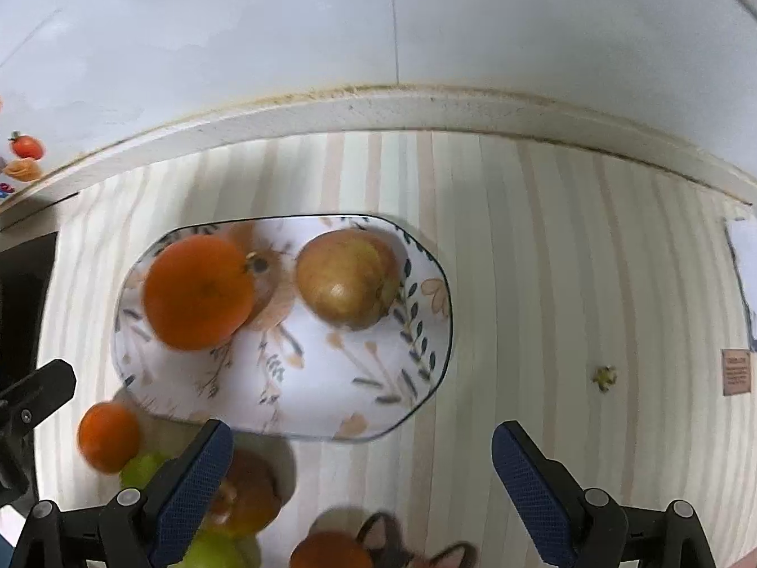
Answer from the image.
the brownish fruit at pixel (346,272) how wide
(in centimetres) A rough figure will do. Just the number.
6
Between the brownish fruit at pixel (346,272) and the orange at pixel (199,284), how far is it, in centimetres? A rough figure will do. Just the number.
9
